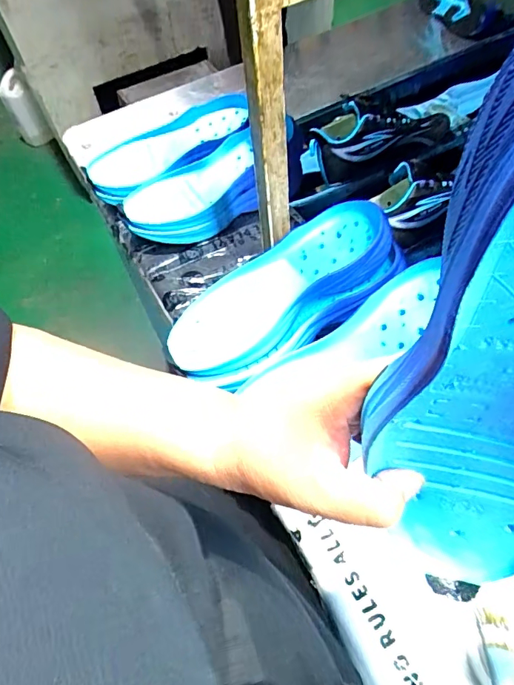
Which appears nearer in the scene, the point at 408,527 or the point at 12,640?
the point at 12,640

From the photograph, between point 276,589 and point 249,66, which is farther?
point 249,66

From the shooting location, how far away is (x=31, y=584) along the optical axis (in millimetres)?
138

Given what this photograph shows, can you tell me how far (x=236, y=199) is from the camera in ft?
2.109

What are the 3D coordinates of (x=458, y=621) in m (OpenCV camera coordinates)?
(0.161, 0.222, 0.372)

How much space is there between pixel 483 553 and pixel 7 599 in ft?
0.712

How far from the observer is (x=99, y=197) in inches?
27.04

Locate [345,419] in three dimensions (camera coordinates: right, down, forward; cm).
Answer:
(4.1, 3.6, 21.8)

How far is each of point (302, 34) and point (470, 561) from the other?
3.318 ft

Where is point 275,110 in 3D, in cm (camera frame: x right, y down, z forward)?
(1.6, -20.0, 40.2)

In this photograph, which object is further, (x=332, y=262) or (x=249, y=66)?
(x=332, y=262)

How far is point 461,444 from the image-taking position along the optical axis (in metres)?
0.203

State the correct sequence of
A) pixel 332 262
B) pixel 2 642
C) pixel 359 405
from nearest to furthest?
1. pixel 2 642
2. pixel 359 405
3. pixel 332 262

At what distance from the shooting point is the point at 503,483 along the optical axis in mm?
212

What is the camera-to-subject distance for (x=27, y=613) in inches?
5.26

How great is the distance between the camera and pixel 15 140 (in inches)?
84.34

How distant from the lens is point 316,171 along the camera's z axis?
0.834 metres

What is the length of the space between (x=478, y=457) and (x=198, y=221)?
507 mm

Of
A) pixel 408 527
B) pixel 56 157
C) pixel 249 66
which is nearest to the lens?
pixel 408 527

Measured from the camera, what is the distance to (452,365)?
16.1 centimetres

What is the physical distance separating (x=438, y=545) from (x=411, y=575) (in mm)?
168

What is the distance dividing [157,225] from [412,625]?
52.4 centimetres

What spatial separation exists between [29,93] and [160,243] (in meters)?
1.787
